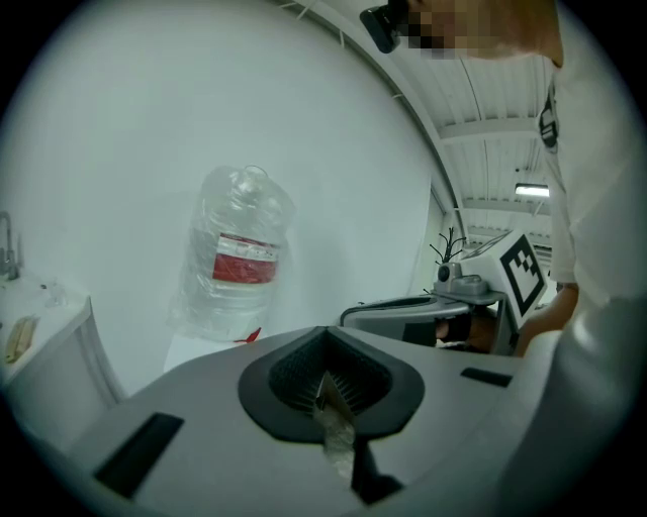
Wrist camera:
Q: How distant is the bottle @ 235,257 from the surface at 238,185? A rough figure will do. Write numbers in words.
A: one hundred fifty-four millimetres
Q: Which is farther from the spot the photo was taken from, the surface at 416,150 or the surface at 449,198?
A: the surface at 449,198
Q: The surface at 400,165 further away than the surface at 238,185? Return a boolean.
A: true
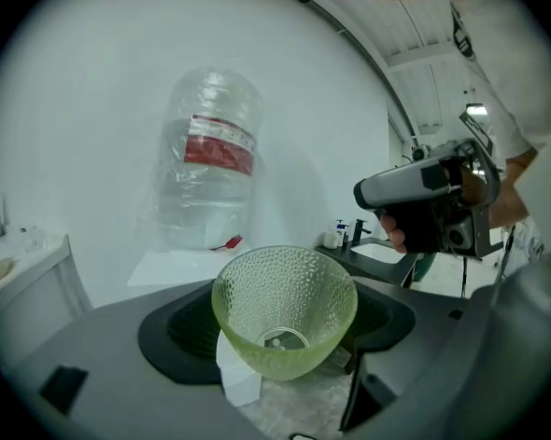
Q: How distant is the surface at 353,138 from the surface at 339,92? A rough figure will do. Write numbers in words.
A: three hundred forty-two millimetres
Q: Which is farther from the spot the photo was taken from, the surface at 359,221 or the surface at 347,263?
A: the surface at 359,221
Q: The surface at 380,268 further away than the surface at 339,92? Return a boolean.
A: false
